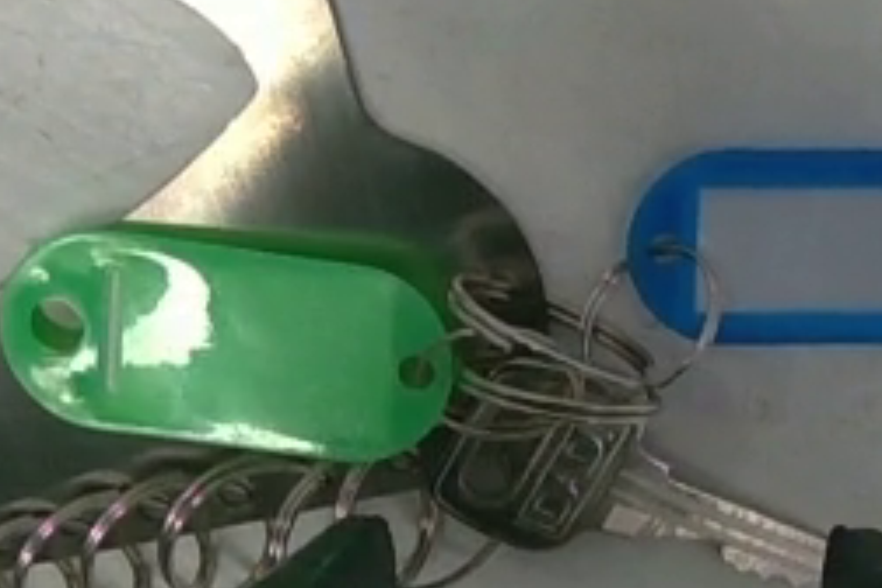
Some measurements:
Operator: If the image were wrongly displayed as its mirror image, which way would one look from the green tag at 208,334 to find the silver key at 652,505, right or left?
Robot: left
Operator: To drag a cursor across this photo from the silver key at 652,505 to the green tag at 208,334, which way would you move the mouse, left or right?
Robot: left
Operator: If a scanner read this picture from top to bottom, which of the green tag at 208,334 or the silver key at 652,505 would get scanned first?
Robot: the green tag
